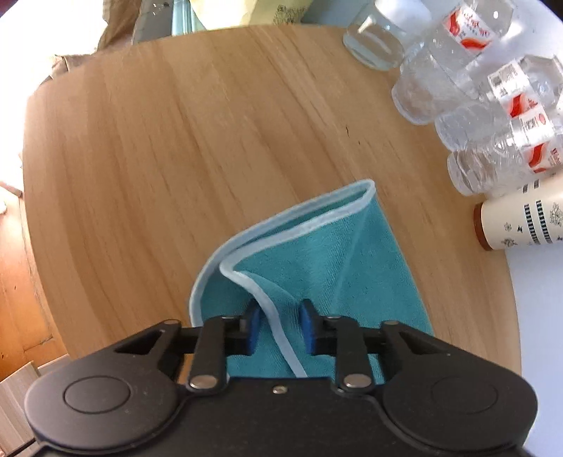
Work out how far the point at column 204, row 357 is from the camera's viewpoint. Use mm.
Approximately 69 mm
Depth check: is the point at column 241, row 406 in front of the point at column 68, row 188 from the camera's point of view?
Yes
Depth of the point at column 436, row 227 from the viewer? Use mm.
Approximately 245 mm
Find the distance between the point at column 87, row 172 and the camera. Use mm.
Approximately 146 mm
